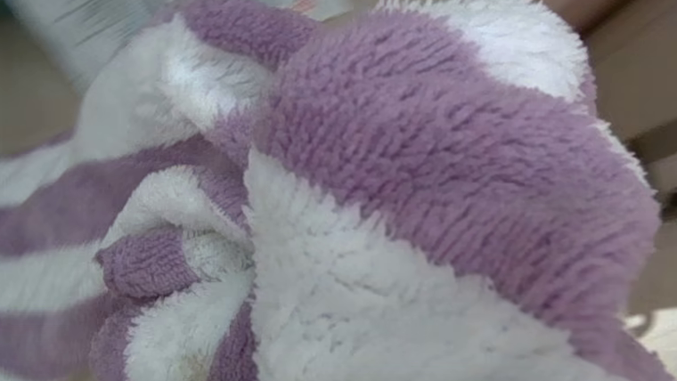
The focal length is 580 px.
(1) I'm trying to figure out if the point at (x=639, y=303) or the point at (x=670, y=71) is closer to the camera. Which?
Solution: the point at (x=670, y=71)
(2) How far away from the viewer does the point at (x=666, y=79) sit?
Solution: around 69.5 centimeters
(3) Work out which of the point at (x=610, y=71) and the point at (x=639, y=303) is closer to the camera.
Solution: the point at (x=610, y=71)
